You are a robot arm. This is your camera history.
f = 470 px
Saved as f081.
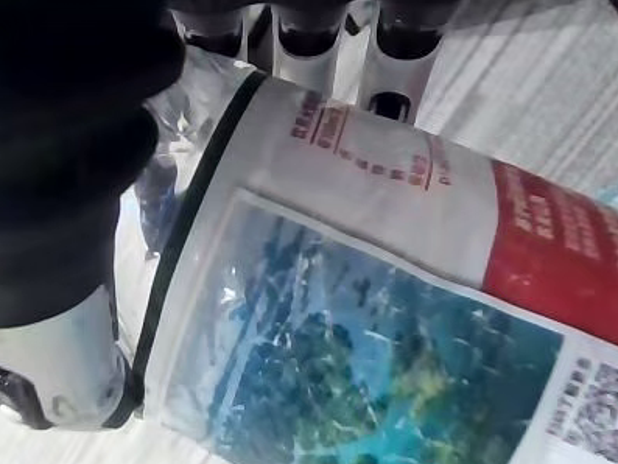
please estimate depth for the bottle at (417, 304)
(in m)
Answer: 0.088 m.
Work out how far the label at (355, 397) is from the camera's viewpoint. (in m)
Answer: 0.087 m.
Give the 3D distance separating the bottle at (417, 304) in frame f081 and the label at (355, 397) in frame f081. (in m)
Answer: 0.020 m.
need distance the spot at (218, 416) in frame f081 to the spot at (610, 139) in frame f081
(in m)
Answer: 0.555 m.
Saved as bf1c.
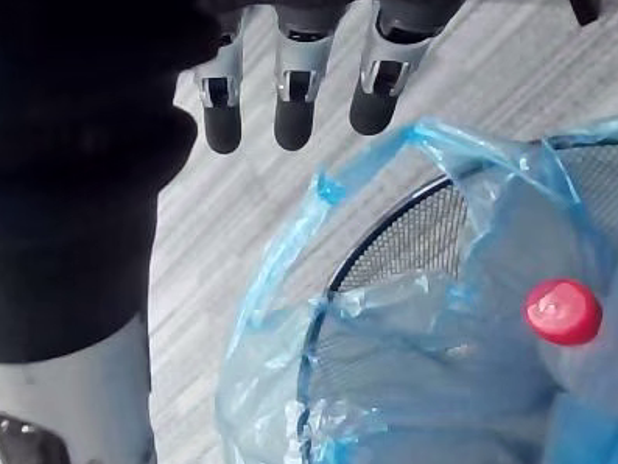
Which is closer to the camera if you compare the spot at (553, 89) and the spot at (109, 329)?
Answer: The spot at (109, 329).
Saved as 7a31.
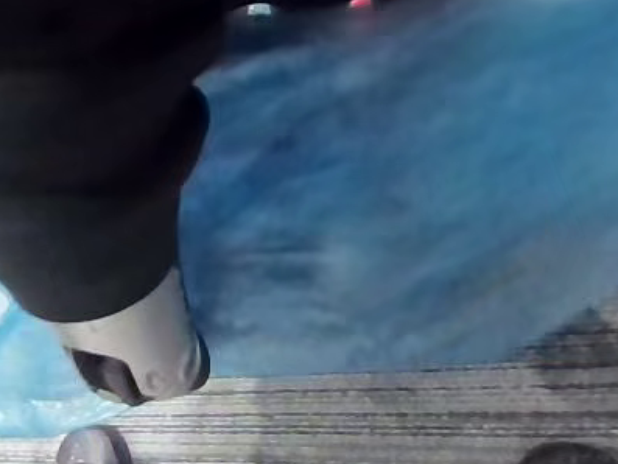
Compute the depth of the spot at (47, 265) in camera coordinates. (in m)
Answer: 0.079 m.
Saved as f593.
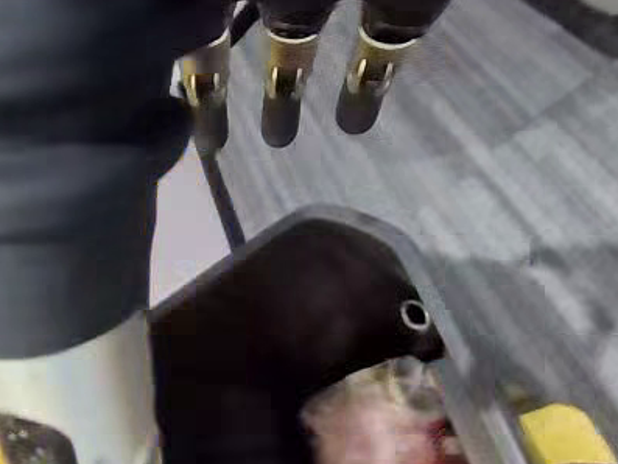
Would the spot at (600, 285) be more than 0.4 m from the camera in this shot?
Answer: Yes.
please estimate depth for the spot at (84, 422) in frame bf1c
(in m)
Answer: 0.073 m.
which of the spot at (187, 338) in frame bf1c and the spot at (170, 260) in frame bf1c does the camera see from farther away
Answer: The spot at (170, 260) in frame bf1c.
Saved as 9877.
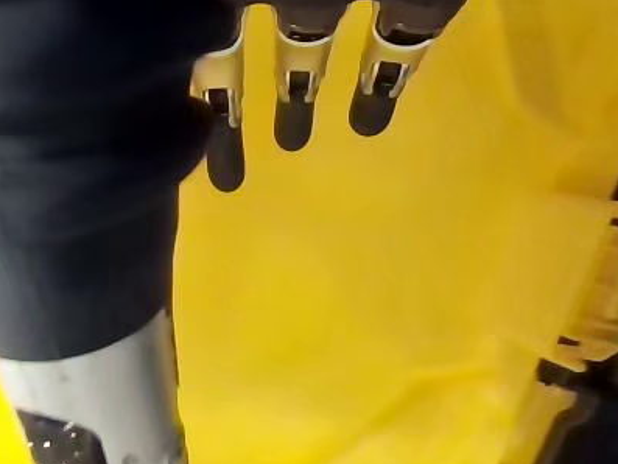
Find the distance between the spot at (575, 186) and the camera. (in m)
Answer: 0.291 m.
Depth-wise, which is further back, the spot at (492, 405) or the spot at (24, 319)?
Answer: The spot at (492, 405).
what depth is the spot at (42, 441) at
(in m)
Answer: 0.067 m.
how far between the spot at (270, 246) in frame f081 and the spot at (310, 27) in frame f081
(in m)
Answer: 0.061 m.
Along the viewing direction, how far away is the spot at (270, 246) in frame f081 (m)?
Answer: 0.086 m.
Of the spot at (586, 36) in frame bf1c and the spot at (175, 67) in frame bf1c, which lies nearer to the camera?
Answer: The spot at (175, 67) in frame bf1c.
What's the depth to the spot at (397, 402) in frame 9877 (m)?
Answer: 0.269 m.
